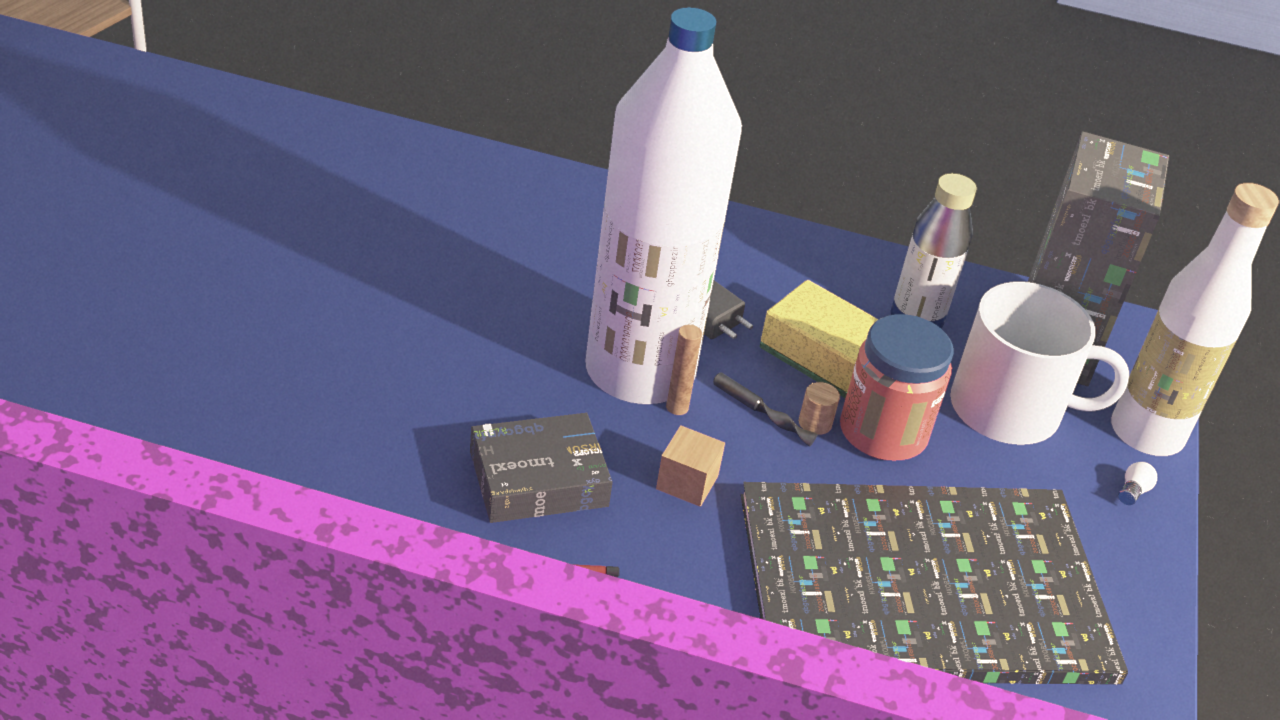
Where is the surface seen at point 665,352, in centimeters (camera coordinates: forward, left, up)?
(117.6, -1.9, 0.6)

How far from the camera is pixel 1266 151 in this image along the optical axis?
2.889 meters

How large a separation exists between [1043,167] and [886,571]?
1.825 metres

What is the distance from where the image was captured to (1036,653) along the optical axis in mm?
1052

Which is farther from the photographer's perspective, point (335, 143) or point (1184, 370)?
point (335, 143)

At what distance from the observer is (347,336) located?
4.028 feet

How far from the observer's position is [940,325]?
1.311 m

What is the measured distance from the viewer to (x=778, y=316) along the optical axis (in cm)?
124.3

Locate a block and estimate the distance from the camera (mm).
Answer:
(690,466), 1116 mm

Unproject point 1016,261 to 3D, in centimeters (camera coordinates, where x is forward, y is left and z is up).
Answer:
(255.1, -61.3, 16.0)

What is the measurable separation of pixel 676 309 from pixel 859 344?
168 mm

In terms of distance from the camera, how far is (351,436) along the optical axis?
3.769ft

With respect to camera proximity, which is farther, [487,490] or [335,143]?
[335,143]

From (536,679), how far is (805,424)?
0.734 m

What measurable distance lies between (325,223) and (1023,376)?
1.933ft

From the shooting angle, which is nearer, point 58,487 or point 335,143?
point 58,487

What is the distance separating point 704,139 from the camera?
105.5 centimetres

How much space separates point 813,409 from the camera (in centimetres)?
118.9
